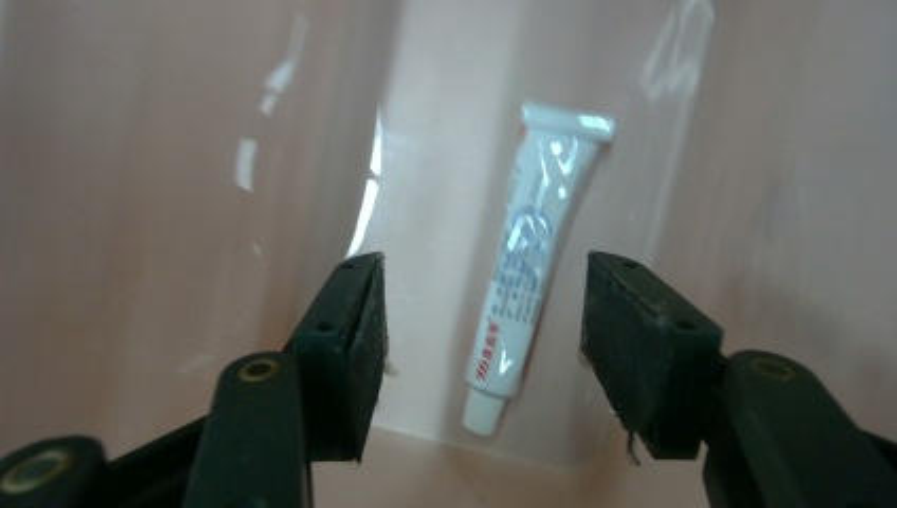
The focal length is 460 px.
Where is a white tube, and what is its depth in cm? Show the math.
Position in the image: (568, 132)
Edges: (508, 397), (569, 111)
Apparent size = sqrt((569 - 508)^2 + (397 - 111)^2) = 292 px
Real size: about 11.7 cm
Depth = focal length * real size / apparent size = 460 * 11.7 / 292 = 18.4 cm
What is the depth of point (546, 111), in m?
0.18
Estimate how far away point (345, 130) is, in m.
0.19
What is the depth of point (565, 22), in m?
0.18
